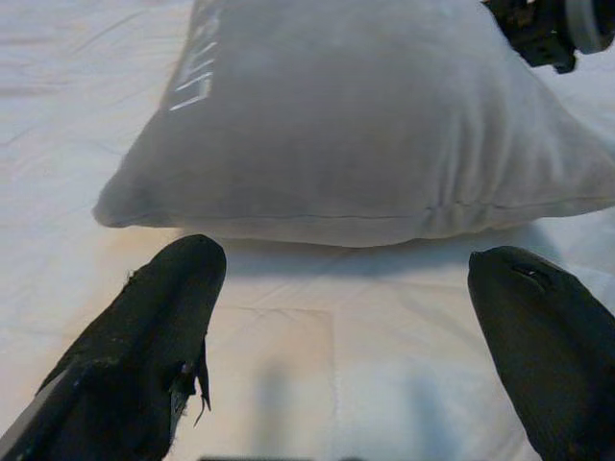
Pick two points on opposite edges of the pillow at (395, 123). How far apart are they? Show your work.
Physical size ≈ 21.8 cm
Endpoints: (148, 123), (580, 123)
Apparent size = 580 - 148 = 432 px
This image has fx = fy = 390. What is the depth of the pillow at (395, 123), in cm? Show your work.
Distance from the camera = focal length · physical size / apparent size = 390 · 21.8 / 432 = 19.7 cm
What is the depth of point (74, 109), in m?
0.395
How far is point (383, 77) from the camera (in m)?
0.180
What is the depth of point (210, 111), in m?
0.187
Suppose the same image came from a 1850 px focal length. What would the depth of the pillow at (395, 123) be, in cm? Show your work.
Distance from the camera = focal length · physical size / apparent size = 1850 · 21.8 / 432 = 93.4 cm
